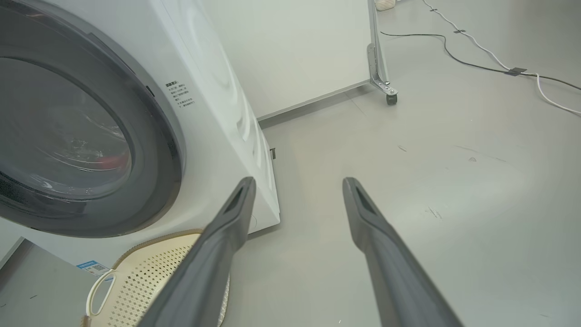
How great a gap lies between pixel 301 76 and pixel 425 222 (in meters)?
0.75

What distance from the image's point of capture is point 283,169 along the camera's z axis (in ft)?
2.78

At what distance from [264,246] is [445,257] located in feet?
1.41

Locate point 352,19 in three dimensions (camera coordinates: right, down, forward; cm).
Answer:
(24.3, -62.9, 84.9)

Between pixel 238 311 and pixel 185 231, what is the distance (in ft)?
0.77

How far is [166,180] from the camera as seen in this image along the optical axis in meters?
0.42

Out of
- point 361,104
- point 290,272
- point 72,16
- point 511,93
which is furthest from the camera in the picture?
point 361,104

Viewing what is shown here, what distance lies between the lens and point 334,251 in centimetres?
53.9

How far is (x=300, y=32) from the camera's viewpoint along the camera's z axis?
848mm

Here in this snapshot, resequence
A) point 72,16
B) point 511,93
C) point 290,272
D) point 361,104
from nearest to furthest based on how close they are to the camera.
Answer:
point 72,16
point 290,272
point 511,93
point 361,104

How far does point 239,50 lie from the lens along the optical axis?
2.787 ft

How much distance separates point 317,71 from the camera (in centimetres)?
94.8

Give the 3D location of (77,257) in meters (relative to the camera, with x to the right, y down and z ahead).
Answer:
(-0.564, 0.205, 0.565)

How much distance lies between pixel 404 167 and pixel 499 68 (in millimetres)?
658

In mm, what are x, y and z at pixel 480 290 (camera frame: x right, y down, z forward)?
(350, 203, 388)

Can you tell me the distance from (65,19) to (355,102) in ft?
3.25

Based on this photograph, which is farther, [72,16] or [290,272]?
[290,272]

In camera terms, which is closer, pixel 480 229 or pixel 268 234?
pixel 480 229

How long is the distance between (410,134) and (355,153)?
0.20 metres

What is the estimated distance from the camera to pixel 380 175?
669 mm

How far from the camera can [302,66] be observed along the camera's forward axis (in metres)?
0.93

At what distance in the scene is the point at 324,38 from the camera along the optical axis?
874mm
